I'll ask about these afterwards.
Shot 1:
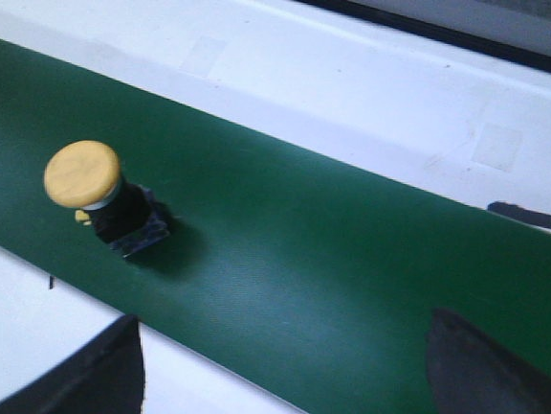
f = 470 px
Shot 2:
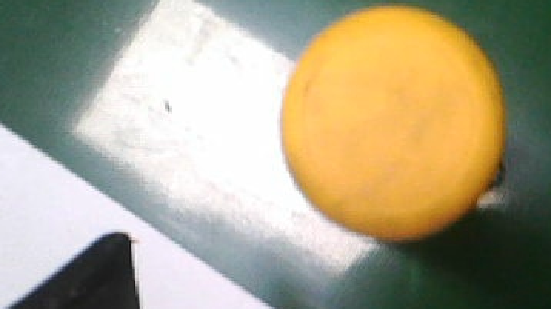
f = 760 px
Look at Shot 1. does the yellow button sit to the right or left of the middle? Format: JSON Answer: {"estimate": "left"}
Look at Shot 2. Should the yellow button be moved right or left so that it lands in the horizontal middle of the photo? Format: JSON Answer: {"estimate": "left"}
